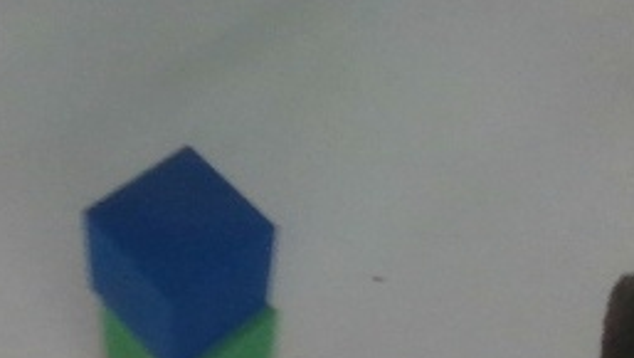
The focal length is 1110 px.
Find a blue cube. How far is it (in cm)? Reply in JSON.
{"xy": [178, 233], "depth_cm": 38.7}
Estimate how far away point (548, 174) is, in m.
0.605
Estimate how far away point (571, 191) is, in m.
0.598
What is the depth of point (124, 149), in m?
0.611
